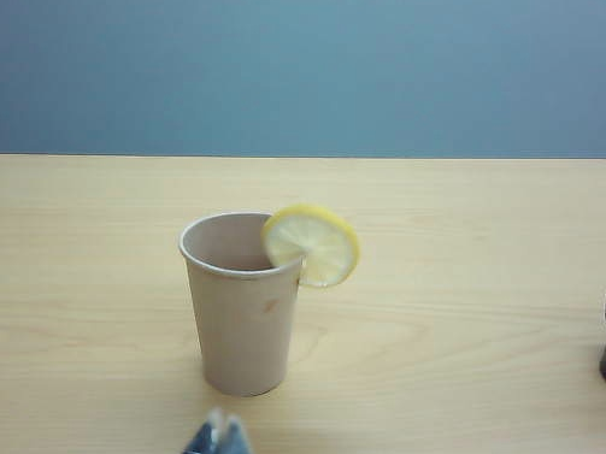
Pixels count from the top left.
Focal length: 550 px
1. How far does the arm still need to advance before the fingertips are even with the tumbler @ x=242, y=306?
17.1 centimeters
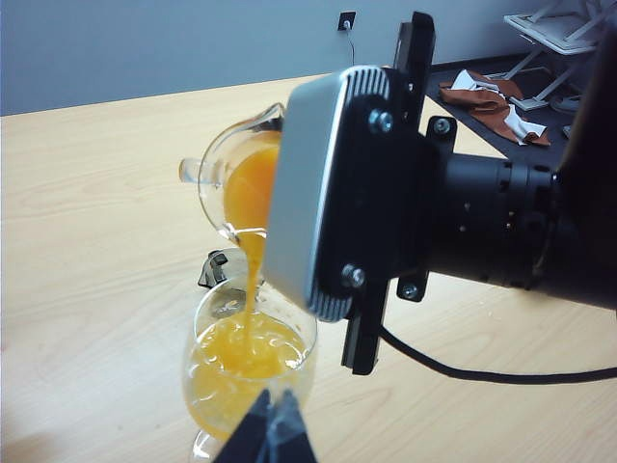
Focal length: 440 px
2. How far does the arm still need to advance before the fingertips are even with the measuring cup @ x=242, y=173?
13.1 centimeters
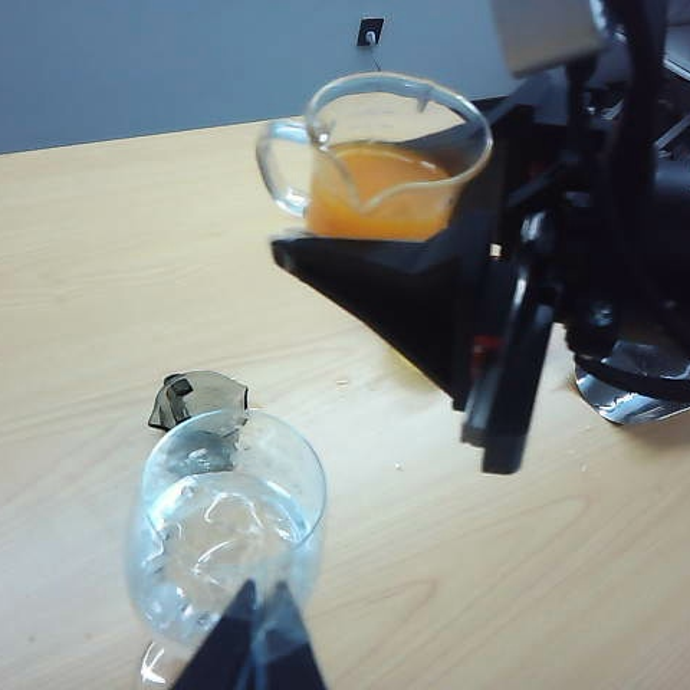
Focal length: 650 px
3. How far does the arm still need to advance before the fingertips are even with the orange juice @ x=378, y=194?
13.8 centimeters
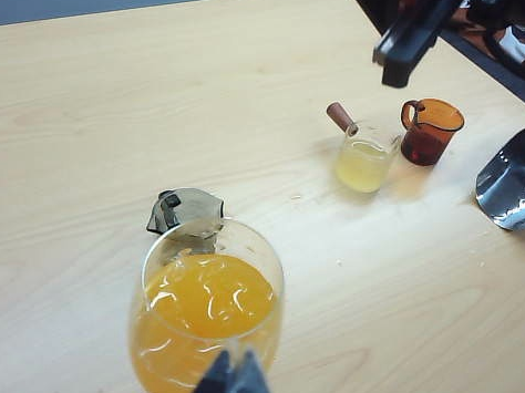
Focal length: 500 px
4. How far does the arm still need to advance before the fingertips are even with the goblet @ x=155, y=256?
14.1 centimeters
